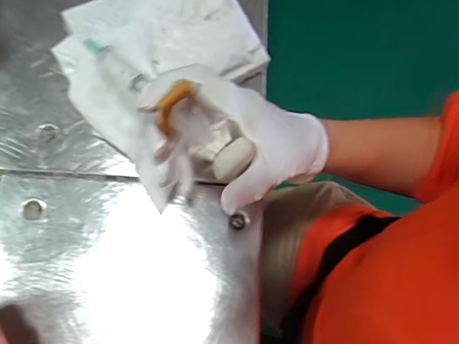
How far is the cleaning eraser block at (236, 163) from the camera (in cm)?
27.6
